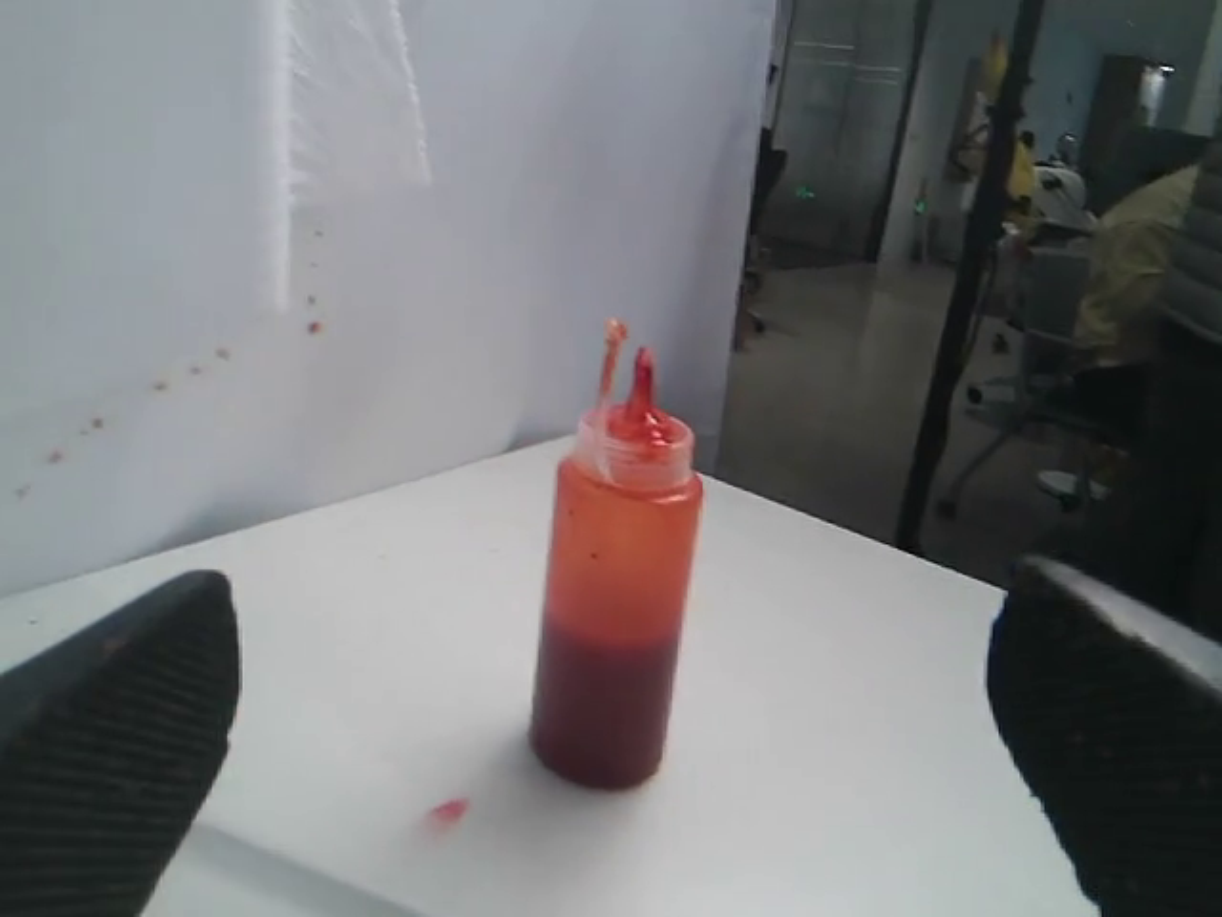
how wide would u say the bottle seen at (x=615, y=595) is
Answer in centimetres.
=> 6.5cm.
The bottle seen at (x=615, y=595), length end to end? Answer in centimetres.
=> 20.5cm.
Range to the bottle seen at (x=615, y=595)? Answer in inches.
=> 16.1in.
